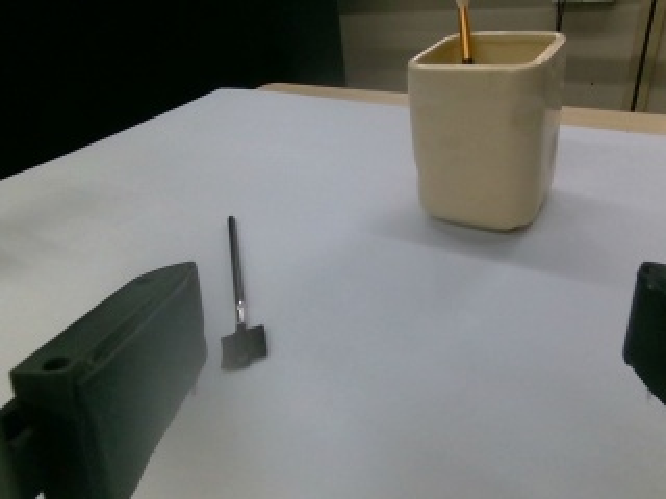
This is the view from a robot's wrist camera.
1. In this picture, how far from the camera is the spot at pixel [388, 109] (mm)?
526 millimetres
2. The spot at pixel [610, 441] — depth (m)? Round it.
0.17 metres
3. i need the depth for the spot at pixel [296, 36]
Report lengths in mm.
1320 millimetres
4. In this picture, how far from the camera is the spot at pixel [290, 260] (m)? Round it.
0.32 metres
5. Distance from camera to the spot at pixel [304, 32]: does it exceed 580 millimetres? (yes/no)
Yes
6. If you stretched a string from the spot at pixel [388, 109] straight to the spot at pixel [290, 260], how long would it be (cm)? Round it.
29 centimetres
